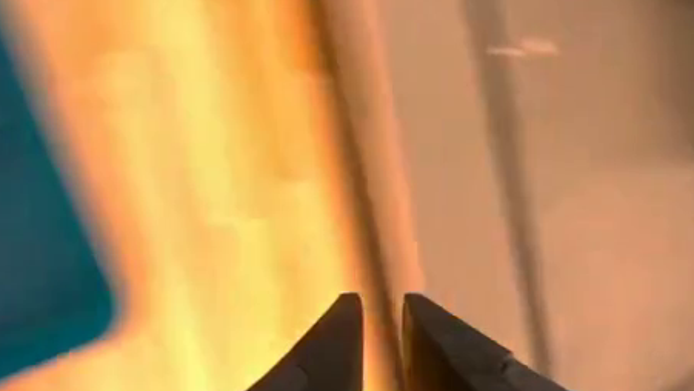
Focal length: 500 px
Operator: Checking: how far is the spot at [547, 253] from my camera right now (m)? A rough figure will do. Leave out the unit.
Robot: 1.8
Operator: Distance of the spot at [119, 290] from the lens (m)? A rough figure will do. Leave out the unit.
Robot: 0.3
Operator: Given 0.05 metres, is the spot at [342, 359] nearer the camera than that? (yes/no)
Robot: No
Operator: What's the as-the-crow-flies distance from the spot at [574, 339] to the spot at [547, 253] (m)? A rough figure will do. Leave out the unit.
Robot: 0.4
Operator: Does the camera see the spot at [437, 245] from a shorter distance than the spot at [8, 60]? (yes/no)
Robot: No
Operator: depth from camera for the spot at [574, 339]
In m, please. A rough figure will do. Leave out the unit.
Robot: 1.8
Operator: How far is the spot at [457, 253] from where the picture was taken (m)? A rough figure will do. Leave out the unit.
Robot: 1.6
